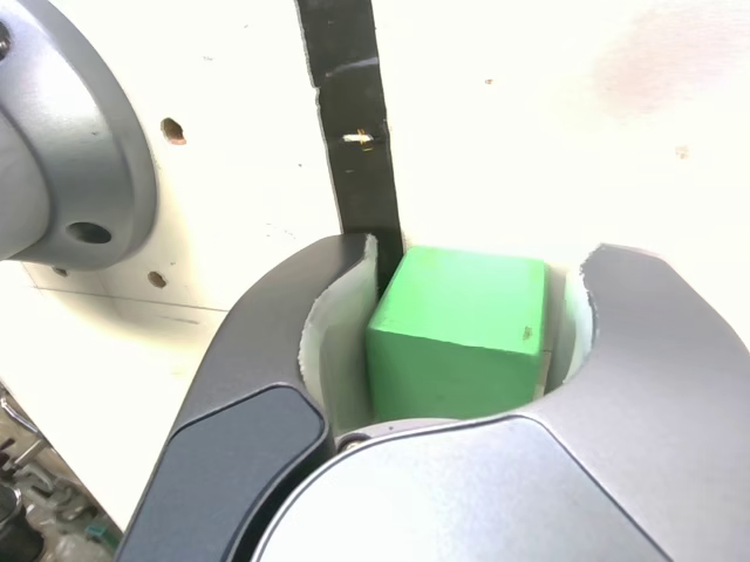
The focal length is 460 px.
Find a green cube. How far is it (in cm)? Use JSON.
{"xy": [454, 334], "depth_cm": 10.3}
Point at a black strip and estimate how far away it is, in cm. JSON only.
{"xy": [336, 26], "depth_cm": 11.0}
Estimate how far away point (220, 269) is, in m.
0.172
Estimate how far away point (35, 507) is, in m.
2.572
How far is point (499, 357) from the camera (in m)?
0.099
